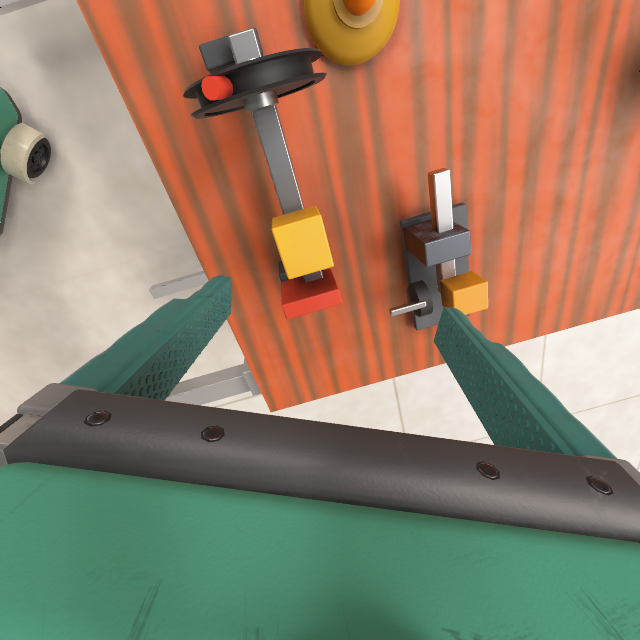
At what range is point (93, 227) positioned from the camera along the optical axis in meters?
1.064

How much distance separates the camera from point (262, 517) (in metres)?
0.054

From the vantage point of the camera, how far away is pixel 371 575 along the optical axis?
49mm

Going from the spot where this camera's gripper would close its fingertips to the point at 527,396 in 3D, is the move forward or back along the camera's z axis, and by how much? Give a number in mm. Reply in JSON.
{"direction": "back", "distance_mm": 87}

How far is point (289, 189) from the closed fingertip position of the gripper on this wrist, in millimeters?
165

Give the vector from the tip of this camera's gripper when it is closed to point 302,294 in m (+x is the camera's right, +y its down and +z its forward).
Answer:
(-0.027, -0.020, 0.135)

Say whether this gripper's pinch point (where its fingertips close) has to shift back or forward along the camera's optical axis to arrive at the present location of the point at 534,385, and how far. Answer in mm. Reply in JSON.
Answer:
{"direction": "back", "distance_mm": 79}

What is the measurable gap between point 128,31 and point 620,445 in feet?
9.004

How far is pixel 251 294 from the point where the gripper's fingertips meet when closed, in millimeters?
258

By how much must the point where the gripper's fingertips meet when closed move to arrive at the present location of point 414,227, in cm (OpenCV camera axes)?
(10.2, -10.3, 18.7)

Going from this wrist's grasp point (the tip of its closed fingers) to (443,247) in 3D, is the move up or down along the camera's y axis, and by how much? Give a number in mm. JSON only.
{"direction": "up", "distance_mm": 70}

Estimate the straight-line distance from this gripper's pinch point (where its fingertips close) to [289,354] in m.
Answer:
0.301

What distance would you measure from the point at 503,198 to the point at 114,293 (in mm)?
1214

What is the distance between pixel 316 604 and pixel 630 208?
1.991 feet

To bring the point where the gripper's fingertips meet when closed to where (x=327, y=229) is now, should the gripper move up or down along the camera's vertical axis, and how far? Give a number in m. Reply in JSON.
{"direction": "up", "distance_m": 0.105}

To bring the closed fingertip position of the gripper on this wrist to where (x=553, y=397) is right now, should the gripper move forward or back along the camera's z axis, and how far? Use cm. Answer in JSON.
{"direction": "back", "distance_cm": 8.5}

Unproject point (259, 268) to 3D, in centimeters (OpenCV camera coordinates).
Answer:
(-7.7, -6.6, 42.8)

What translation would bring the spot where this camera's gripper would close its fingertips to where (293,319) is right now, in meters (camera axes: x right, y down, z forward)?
(-0.047, 0.006, 0.262)

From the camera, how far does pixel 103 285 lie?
115.8cm

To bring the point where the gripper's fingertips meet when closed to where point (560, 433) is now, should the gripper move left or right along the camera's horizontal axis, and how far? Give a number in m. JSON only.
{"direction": "right", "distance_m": 0.064}
